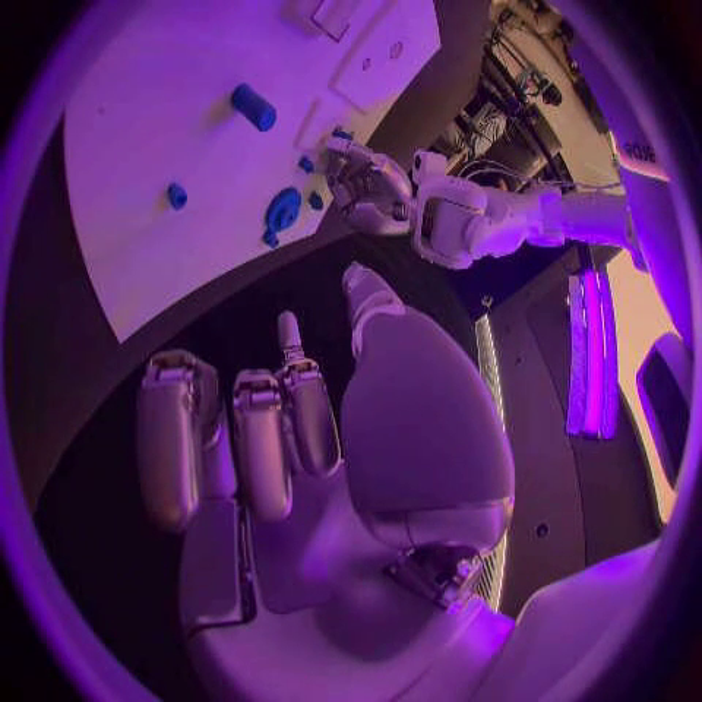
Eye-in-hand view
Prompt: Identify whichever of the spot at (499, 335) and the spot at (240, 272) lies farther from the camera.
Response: The spot at (499, 335)

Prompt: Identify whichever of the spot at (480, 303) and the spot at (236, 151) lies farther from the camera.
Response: The spot at (480, 303)

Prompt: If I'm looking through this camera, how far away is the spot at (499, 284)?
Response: About 6.9 feet

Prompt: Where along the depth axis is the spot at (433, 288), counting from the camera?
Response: About 6.1 feet

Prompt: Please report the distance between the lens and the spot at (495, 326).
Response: About 6.9 feet

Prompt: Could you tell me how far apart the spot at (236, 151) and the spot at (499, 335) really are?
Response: About 8.8 feet

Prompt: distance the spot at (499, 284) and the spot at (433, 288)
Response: About 3.9 feet

